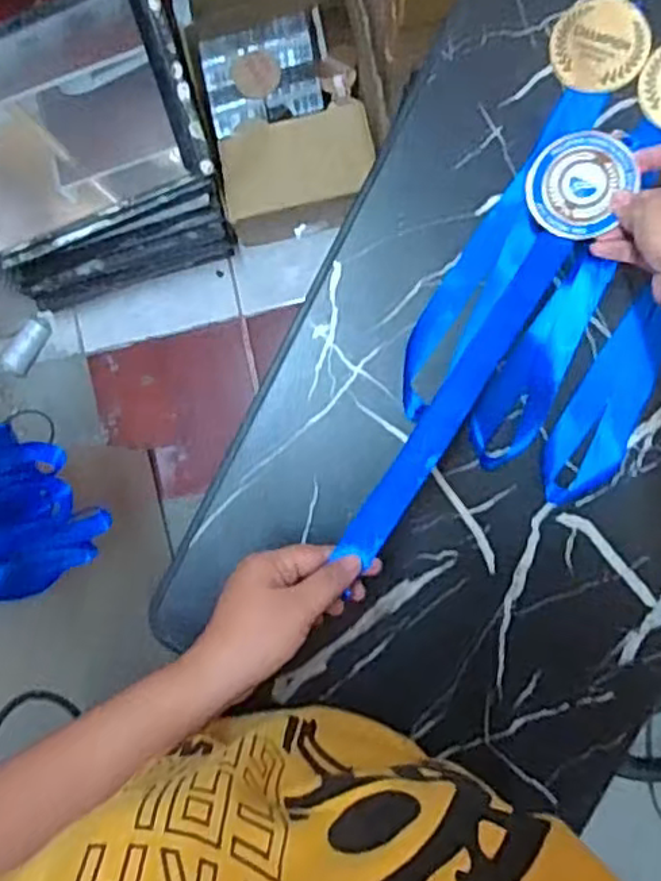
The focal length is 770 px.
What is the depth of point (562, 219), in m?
0.526
